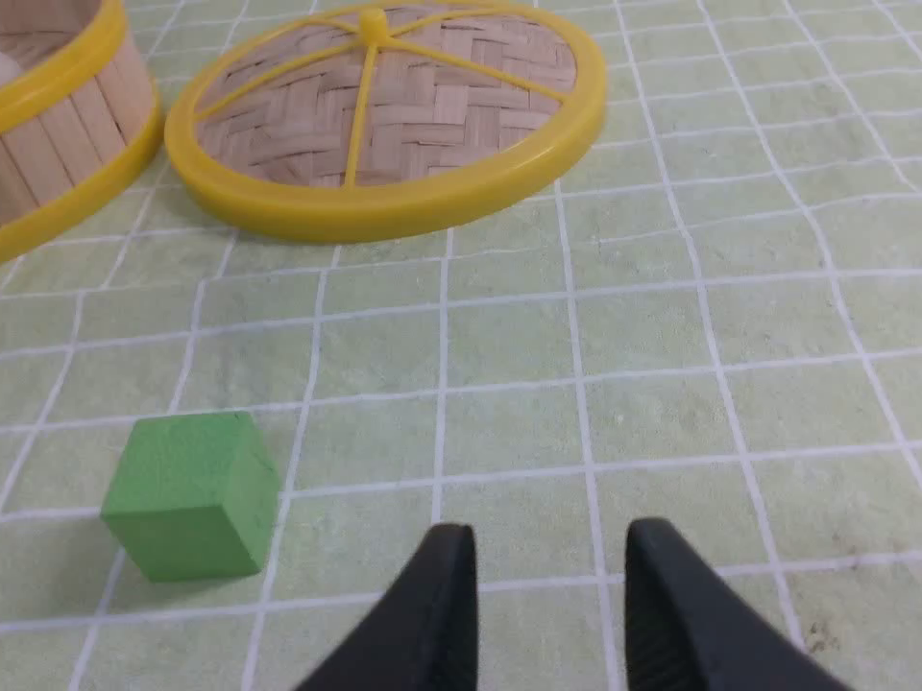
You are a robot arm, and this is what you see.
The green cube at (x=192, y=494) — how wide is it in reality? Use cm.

Measured across, the green cube at (x=192, y=494) comes to 5.0 centimetres.

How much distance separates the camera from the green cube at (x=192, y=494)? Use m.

In this image, the depth of the green cube at (x=192, y=494) is roughly 0.235 metres.

